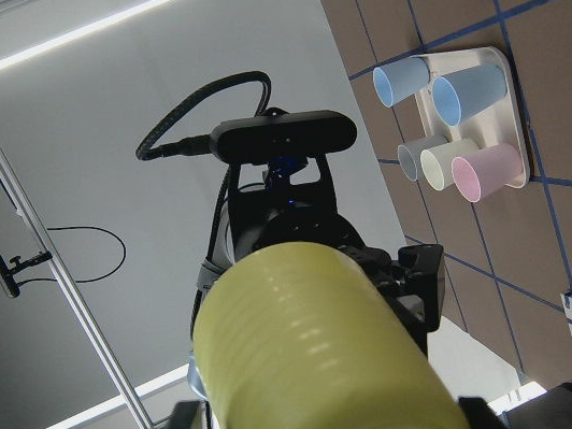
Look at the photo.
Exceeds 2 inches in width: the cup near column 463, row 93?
Yes
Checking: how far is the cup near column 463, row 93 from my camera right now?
Approximately 27.4 inches
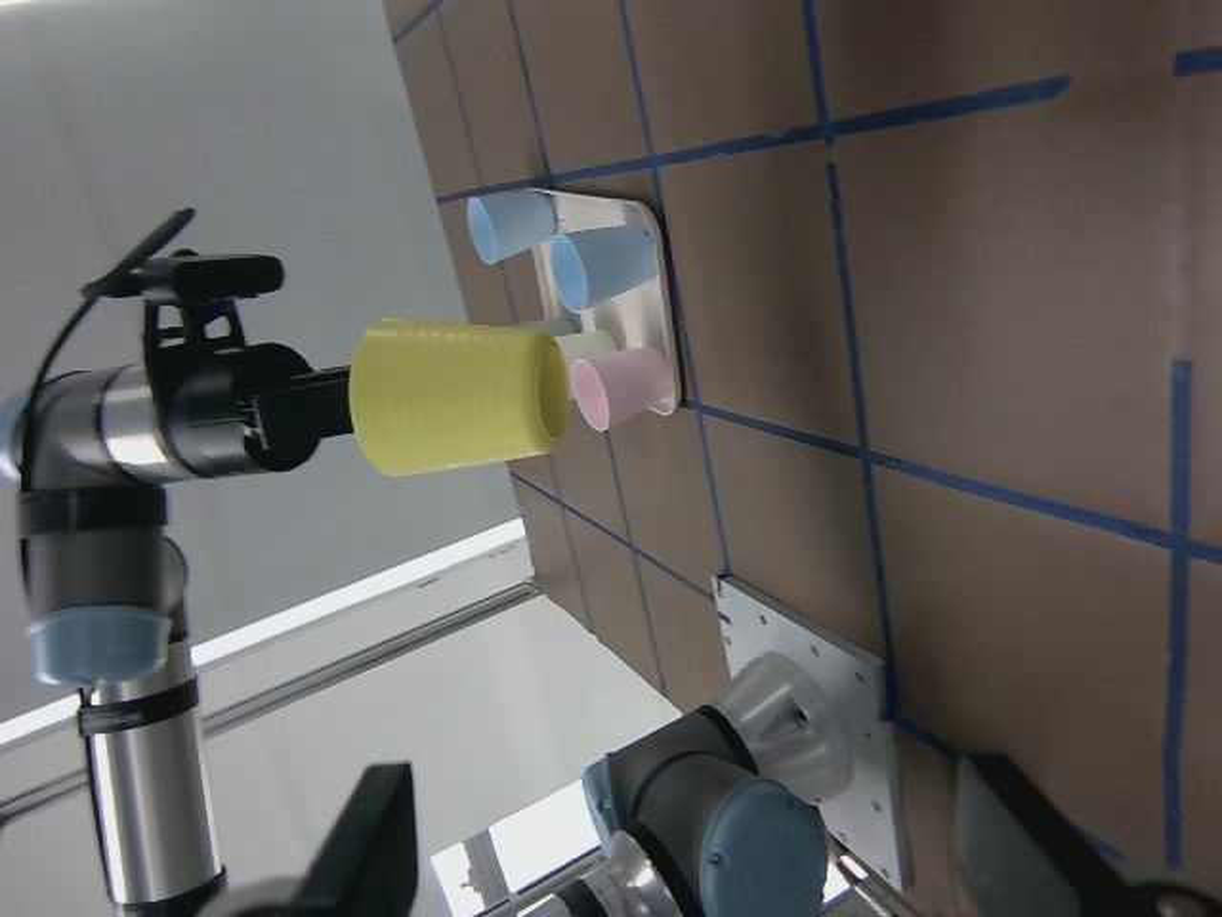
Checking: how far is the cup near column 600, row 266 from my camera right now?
Approximately 32.2 inches
